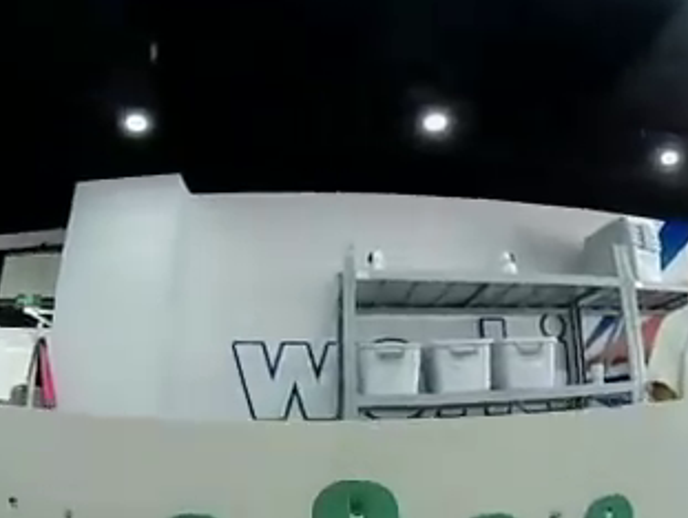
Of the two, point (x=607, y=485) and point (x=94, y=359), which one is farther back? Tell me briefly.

Point (x=94, y=359) is the more distant one.

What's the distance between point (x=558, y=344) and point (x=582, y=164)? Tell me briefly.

It comes to 1.28 metres.

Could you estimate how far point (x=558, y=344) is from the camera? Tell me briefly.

Approximately 2.66 metres.

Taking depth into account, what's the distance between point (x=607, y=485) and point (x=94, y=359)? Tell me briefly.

About 2.59 metres apart.

